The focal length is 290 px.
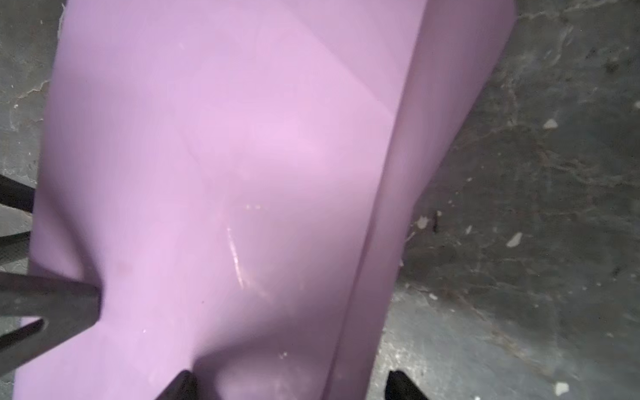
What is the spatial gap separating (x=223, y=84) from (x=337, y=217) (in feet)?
0.138

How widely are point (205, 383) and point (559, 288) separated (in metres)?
0.142

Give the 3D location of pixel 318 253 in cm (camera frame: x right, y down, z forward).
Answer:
(-0.1, 1.2, 7.0)

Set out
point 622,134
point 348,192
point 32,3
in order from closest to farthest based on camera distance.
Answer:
point 348,192, point 622,134, point 32,3

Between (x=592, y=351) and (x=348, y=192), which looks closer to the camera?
(x=348, y=192)

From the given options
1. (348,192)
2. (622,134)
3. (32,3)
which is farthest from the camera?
(32,3)

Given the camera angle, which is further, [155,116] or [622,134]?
[622,134]

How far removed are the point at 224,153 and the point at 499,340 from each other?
139 mm

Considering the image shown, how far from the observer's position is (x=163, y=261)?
8.6 centimetres

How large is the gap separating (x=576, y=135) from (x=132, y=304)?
17.6 centimetres

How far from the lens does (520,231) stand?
0.426 ft

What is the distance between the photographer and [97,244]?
0.094m

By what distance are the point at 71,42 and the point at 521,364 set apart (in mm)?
210

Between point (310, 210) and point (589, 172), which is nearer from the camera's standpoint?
point (310, 210)

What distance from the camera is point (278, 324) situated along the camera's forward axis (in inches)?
2.97

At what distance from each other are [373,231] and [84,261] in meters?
0.102

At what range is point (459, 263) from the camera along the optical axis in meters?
0.136

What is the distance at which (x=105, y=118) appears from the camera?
8.8cm

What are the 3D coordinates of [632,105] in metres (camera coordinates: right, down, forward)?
(0.114, -0.032, 0.120)

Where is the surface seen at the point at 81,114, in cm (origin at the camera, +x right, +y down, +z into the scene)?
(-8.0, -2.7, 9.1)

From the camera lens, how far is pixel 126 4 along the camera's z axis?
0.082 meters

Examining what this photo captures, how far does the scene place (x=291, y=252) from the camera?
0.237ft

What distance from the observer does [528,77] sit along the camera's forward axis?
128mm
